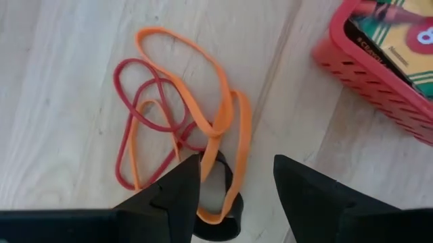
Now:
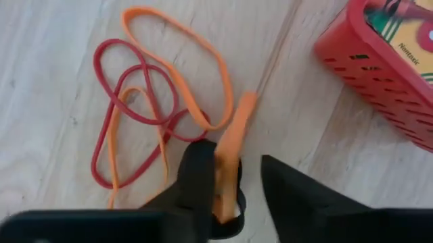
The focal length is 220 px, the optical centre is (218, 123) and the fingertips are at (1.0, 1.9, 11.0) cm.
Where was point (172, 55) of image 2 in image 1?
[182, 67]
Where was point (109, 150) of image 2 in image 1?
[130, 156]
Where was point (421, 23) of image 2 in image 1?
[409, 26]
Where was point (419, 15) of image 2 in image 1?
[407, 20]
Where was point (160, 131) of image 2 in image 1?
[173, 137]
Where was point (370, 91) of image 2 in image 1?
[366, 92]
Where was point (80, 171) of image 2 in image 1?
[107, 175]
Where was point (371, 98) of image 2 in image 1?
[369, 98]
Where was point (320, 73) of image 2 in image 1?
[319, 75]
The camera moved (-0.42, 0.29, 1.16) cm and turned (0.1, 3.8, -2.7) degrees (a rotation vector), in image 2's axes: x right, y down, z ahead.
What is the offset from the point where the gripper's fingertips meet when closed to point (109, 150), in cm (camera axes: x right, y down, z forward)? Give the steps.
Same point in image 1: (130, 156)
Lens distortion: small
Corrected for the turn = (130, 156) rotated by (-0.1, -3.8, 2.7) degrees = (111, 153)
Disparity in y = 153 − 150 = 3 px, too small to triangulate
Depth by eye ≈ 11.6 cm
Right of the camera = (x − centre x) × depth ÷ focal length = (109 − 218) × 11.6 ÷ 220 = -5.7 cm
Down from the camera = (y − centre y) × depth ÷ focal length = (150 − 123) × 11.6 ÷ 220 = 1.4 cm
Offset = (right, down, depth) − fingertips = (-5.7, 1.4, 11.6) − (1.0, 1.9, 11.0) = (-6.7, -0.5, 0.6) cm
Is that point where the fingertips would close? no
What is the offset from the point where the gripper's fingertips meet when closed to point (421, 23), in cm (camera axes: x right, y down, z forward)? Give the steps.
Same point in image 1: (409, 26)
Lens distortion: small
Corrected for the turn = (409, 26) rotated by (-0.1, -3.8, 2.7) degrees = (389, 40)
Disparity in x = 389 − 421 = -32 px
Pixels from centre = 389 − 218 = 171 px
Depth = (focal length × move right − pixels from centre × move ahead) ÷ disparity = (220 × (-0.42) − 171 × 1.16) ÷ (-32) = (-92.4 − 198.36) ÷ (-32) = -290.76 ÷ (-32) = 9.1 cm
Right of the camera ≈ 8.5 cm
Down from the camera ≈ -4.2 cm
Offset = (right, down, depth) − fingertips = (8.5, -4.2, 9.1) − (1.0, 1.9, 11.0) = (7.5, -6.1, -1.9) cm
Is that point where the fingertips would close? no
